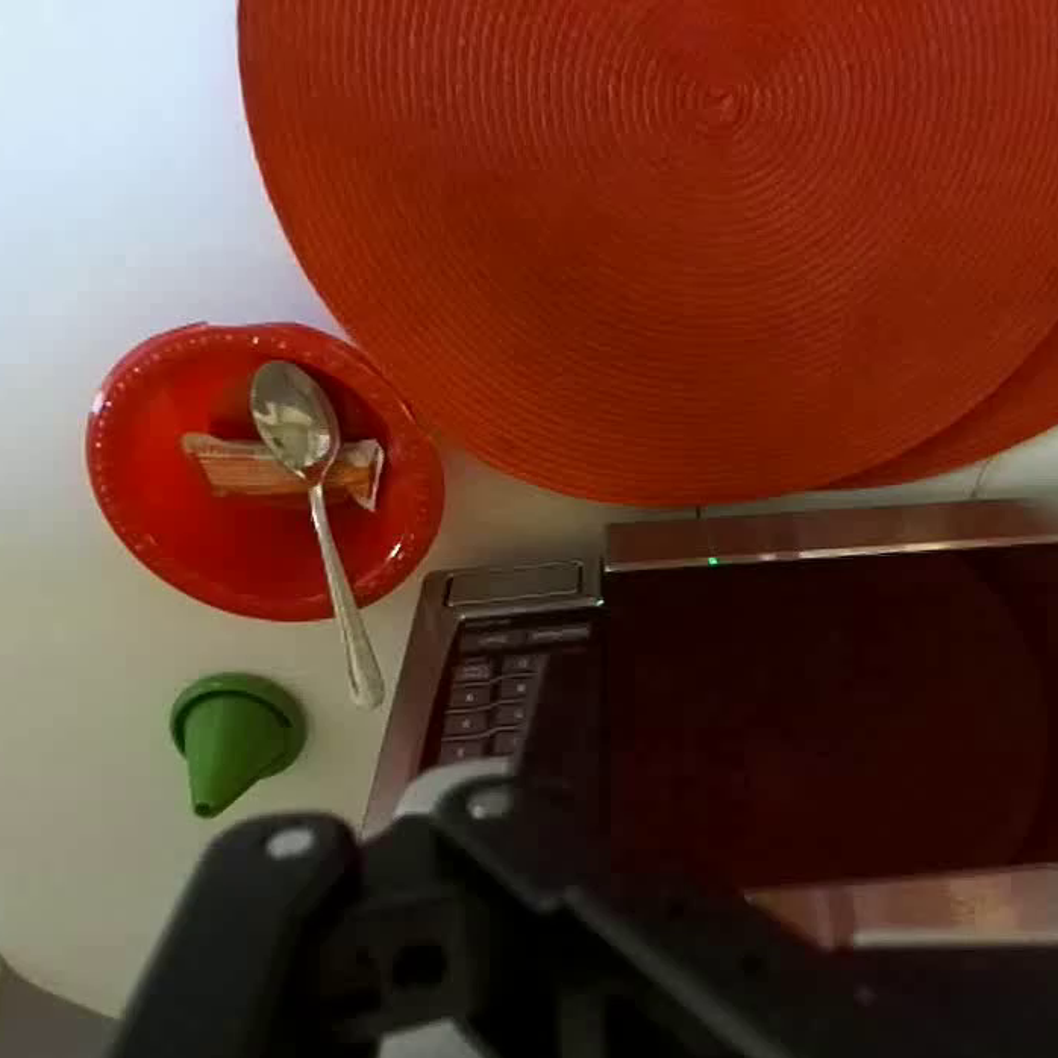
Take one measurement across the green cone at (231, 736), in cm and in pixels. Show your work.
Physical size ≈ 6.1 cm
Edges: (195, 684), (259, 778)
Size in the image = √((259 − 195)² + (778 − 684)²) = 114 px
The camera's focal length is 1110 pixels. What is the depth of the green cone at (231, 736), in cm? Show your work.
Distance = focal length × physical size / size in the image = 1110 × 6.1 / 114 = 59.4 cm
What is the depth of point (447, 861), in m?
0.112
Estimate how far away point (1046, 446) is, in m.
0.574
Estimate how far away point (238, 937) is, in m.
0.094
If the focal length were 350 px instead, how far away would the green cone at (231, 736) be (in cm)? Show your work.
Distance = focal length × physical size / size in the image = 350 × 6.1 / 114 = 18.7 cm
